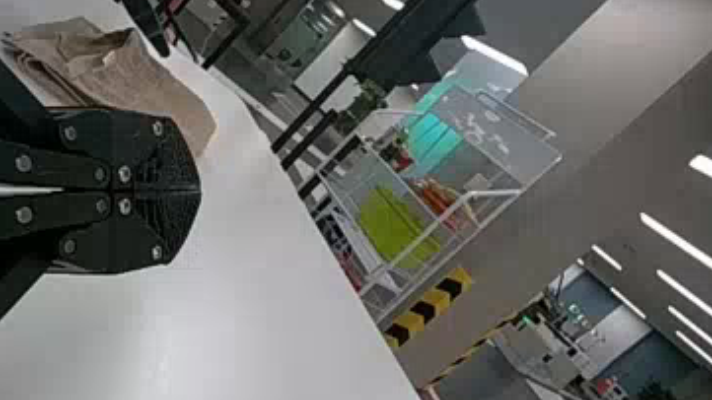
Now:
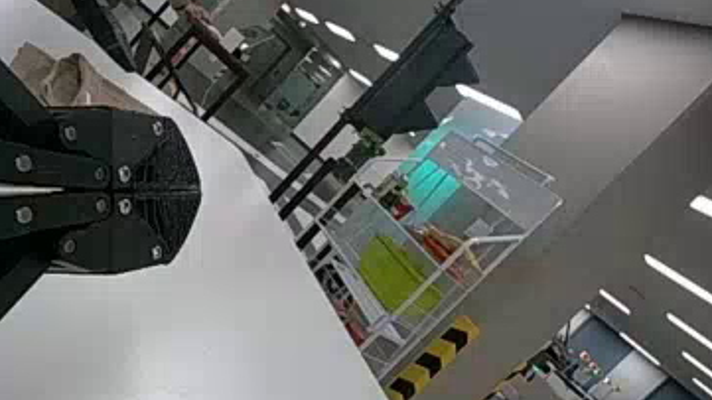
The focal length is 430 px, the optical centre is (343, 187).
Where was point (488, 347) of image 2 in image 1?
[481, 297]
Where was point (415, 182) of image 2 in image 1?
[416, 135]
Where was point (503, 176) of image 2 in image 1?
[504, 131]
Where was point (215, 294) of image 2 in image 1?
[219, 235]
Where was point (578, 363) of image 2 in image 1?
[568, 315]
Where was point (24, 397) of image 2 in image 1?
[50, 314]
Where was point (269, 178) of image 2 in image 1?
[269, 129]
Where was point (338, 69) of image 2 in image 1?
[341, 18]
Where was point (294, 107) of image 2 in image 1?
[296, 57]
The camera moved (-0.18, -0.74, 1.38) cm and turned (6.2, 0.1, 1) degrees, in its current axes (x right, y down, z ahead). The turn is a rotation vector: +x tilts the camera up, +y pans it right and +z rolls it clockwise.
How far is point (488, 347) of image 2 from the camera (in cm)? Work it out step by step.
In image 1: (481, 297)
Lens distortion: small
Without the rotation = (481, 297) rotated by (-6.2, -0.1, -1) degrees = (487, 346)
Shift in x = 487 − 488 = -1 px, too small to triangulate
Estimated depth ≈ 232.9 cm
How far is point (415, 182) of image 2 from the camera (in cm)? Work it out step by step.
In image 1: (416, 135)
Lens distortion: small
Without the rotation = (416, 135) rotated by (-6.2, -0.1, -1) degrees = (414, 181)
Shift in x = 414 − 415 = -1 px, too small to triangulate
Estimated depth ≈ 251.4 cm
